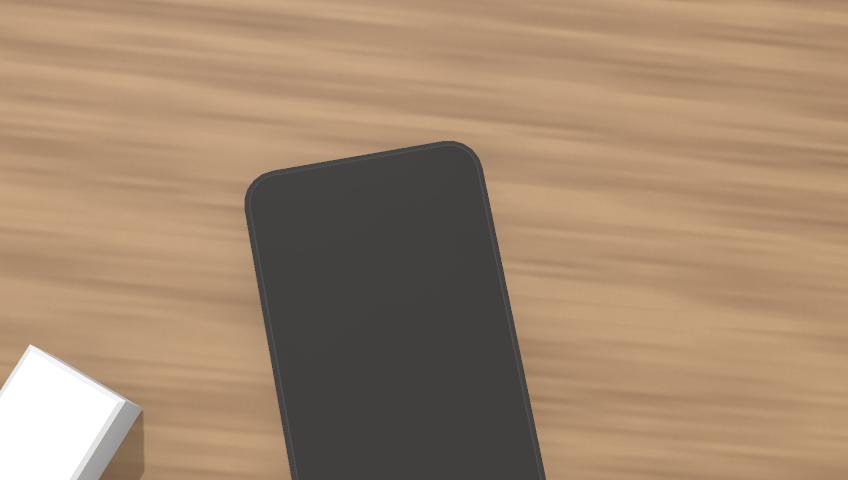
Guess how far point x=125, y=406 is from the lens.
39.0 cm
dist point x=72, y=334 to point x=553, y=332?
14.5 cm
how far away is point x=553, y=332 from the camera in this shot
43.2 cm
Compare the depth of point x=27, y=477 and point x=738, y=199; which is closer to the camera?
Point x=27, y=477
Depth of point x=72, y=334 from the viewer?
42.3 cm
Measure how far point x=389, y=217 and point x=27, y=477 are from each other.
12.8 cm
Let me know the depth of point x=370, y=277.
42.3 cm
Tell me how far into the scene point x=389, y=217 sits, measured from the camera.
42.7 cm
